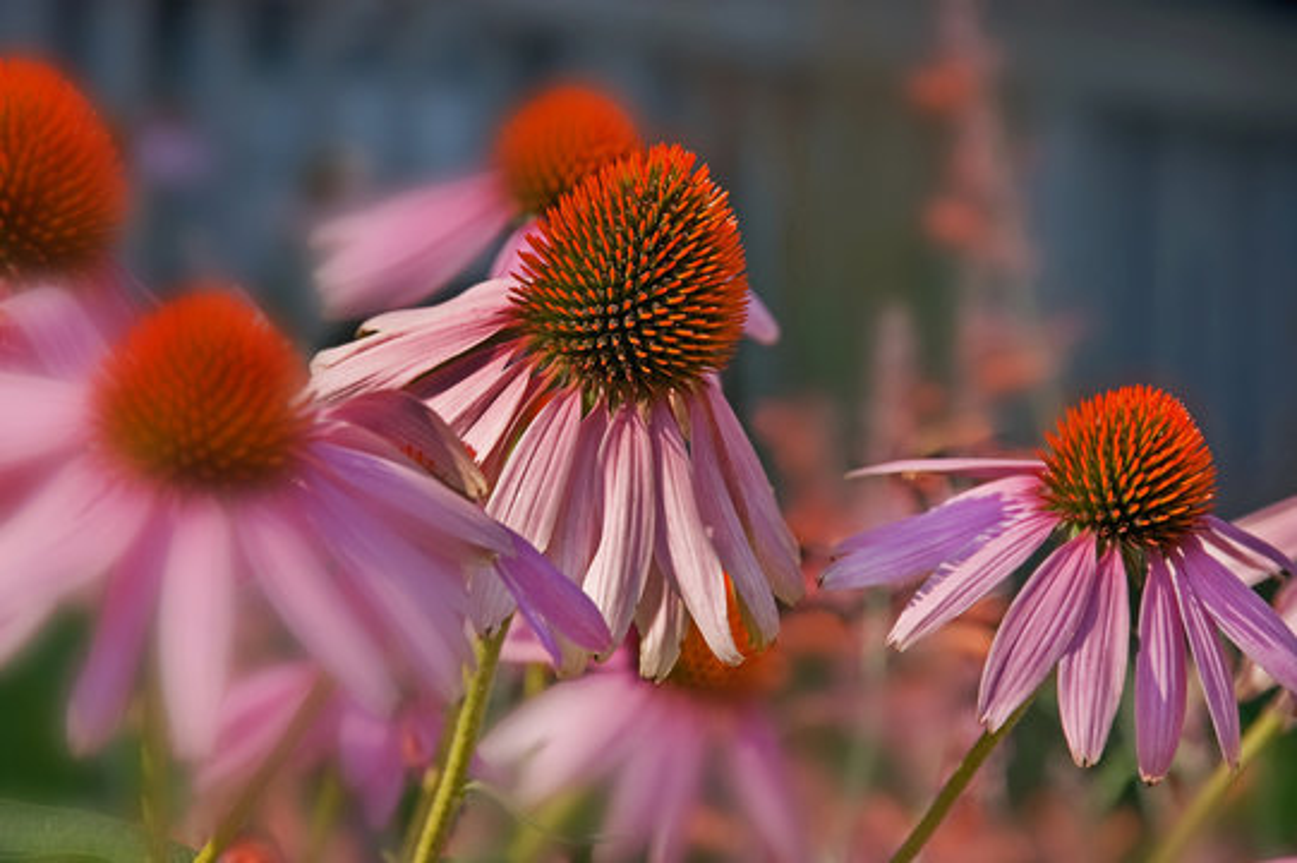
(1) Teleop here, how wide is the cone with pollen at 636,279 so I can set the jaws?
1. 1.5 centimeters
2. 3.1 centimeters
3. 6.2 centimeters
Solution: 2
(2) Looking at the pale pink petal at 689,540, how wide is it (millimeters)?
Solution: 7 millimeters
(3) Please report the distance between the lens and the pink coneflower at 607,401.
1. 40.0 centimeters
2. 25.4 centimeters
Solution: 1
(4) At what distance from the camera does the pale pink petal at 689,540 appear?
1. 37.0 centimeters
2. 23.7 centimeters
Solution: 1
